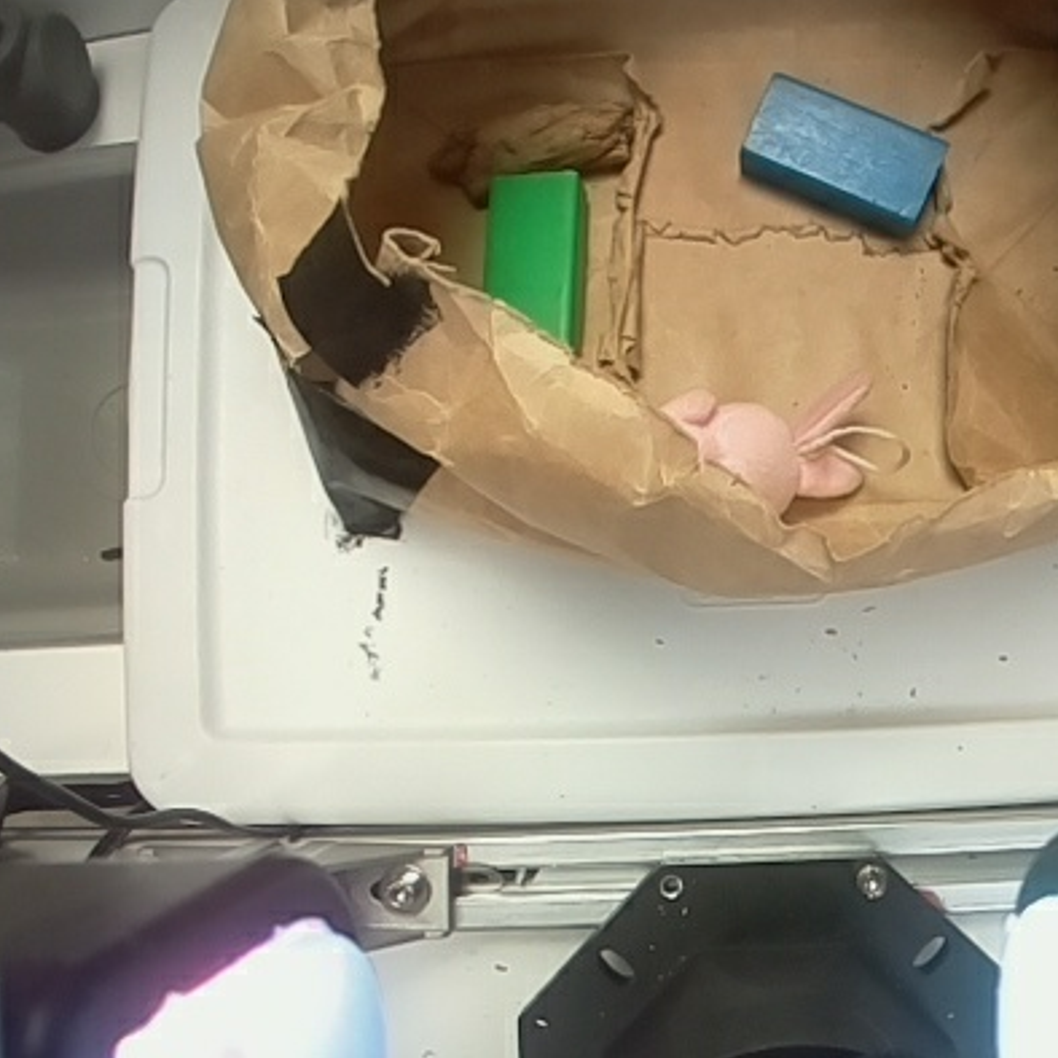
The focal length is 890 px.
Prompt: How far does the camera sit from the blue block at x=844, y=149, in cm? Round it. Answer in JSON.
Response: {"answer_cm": 28}

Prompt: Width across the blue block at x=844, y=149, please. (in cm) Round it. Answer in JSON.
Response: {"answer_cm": 3}

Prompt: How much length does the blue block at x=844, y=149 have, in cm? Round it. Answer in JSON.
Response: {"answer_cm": 6}

